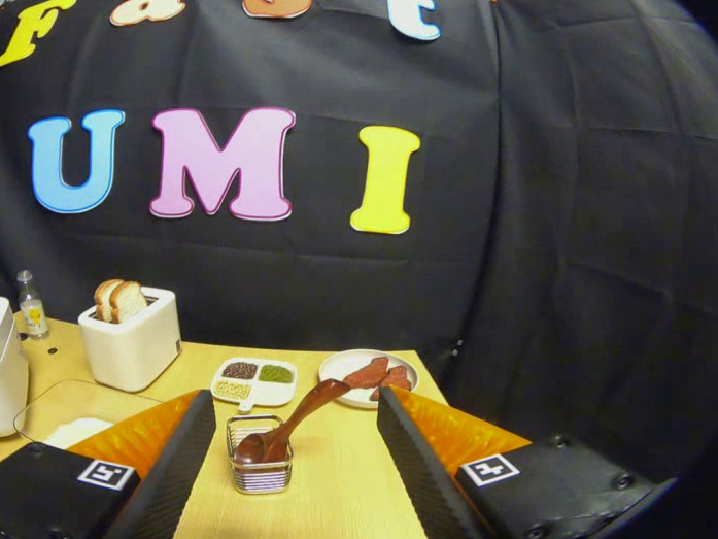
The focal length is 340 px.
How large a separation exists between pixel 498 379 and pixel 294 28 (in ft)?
4.035

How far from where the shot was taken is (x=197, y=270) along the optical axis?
2.395 ft

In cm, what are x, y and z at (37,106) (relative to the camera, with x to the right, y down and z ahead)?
(-83.1, -49.3, 43.8)

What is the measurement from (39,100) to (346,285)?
1055 millimetres

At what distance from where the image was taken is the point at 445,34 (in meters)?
0.736

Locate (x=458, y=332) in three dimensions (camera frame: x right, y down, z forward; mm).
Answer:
(325, 227, 1003)

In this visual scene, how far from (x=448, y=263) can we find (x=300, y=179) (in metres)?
0.482

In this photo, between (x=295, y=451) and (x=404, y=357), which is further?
(x=404, y=357)

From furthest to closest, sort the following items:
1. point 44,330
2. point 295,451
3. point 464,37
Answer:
point 464,37
point 44,330
point 295,451

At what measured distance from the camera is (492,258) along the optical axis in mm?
930

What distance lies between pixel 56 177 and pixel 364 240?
84.4 centimetres

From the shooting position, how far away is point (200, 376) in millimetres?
566

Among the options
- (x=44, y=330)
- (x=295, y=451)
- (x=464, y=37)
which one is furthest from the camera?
(x=464, y=37)

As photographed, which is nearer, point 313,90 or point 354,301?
point 313,90

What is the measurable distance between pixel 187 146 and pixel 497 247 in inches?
34.98

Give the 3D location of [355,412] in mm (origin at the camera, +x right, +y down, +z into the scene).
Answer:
(6, 283, 527)

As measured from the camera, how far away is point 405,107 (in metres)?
0.762

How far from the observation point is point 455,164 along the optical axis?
0.842m

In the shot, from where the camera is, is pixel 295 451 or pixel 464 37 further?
pixel 464 37

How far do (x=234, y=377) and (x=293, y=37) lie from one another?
91.6 cm

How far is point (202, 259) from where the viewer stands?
726mm

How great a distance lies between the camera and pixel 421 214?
850mm

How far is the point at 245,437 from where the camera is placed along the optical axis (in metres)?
0.337
